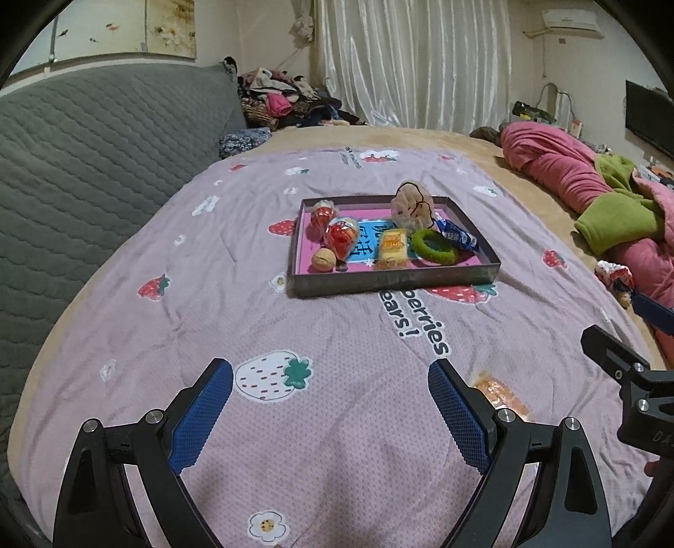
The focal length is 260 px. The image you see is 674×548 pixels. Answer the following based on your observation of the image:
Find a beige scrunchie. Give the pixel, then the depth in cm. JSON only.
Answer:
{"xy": [411, 205], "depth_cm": 42.7}

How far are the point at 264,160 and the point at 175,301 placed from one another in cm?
65.6

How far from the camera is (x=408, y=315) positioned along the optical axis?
1.007 feet

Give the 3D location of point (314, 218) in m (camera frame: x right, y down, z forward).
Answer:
(-0.031, -0.116, 0.423)

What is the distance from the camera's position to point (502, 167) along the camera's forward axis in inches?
31.55

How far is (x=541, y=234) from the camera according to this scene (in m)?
0.431

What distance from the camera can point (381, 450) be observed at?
7.30 inches

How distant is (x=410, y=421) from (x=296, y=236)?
308 mm

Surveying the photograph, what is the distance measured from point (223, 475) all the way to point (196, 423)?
15.5 cm

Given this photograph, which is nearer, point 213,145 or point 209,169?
point 209,169

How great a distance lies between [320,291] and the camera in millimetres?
343

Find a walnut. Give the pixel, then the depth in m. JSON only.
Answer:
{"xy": [324, 257], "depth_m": 0.358}

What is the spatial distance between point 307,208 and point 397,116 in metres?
2.327

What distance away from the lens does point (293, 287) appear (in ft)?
1.127

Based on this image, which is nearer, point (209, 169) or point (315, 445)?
point (315, 445)

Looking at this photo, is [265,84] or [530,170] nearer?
[530,170]

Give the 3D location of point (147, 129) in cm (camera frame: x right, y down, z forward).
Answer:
(-61.1, -52.5, 56.8)

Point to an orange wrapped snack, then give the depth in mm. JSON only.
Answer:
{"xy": [501, 395], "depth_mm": 183}

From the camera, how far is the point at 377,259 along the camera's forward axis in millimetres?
388

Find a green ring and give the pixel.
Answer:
(434, 248)

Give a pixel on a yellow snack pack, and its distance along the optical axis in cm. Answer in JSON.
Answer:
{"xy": [394, 248], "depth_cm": 35.2}

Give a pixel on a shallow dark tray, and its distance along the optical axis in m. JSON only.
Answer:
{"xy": [396, 281], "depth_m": 0.339}

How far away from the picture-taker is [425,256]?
0.360m
